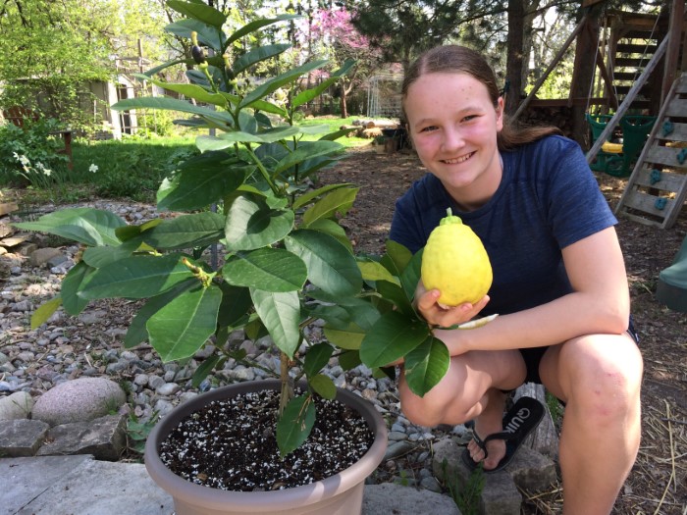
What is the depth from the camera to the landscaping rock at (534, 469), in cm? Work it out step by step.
Edges: (513, 457), (554, 485)
Actual span across the view ≈ 16.2 cm
Apparent span = √((554 - 513)² + (485 - 457)²) = 50 px
Focal length ≈ 550 px
Depth = focal length · actual span / apparent span = 550 · 16.2 / 50 = 178.2 cm
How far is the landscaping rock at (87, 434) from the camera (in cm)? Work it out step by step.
Edges: (39, 447), (125, 447)
Actual span across the view ≈ 32.0 cm
Apparent span = 125 - 39 = 86 px
Depth = focal length · actual span / apparent span = 550 · 32.0 / 86 = 204.7 cm
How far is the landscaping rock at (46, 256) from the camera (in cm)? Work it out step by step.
Edges: (31, 265), (58, 248)
Actual span across the view ≈ 24.3 cm
Apparent span = √((58 - 31)² + (265 - 248)²) = 32 px
Depth = focal length · actual span / apparent span = 550 · 24.3 / 32 = 417.7 cm
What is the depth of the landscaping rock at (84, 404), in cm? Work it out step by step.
Edges: (31, 412), (124, 391)
Actual span across the view ≈ 39.6 cm
Apparent span = √((124 - 31)² + (412 - 391)²) = 95 px
Depth = focal length · actual span / apparent span = 550 · 39.6 / 95 = 229.3 cm
